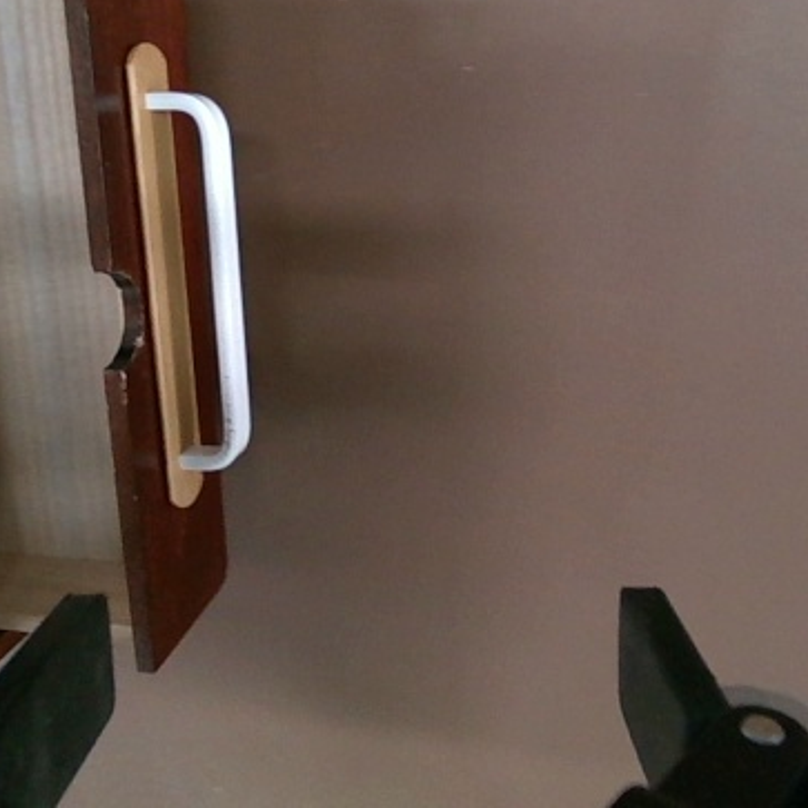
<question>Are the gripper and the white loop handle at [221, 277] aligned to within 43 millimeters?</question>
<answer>No</answer>
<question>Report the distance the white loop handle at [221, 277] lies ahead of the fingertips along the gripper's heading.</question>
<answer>Around 205 millimeters</answer>
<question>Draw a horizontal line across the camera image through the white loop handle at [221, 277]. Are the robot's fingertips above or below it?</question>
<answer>Below</answer>
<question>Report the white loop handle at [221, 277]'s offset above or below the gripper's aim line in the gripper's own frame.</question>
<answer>Up: 22 millimeters</answer>
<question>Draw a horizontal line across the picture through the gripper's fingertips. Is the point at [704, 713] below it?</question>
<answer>Yes</answer>
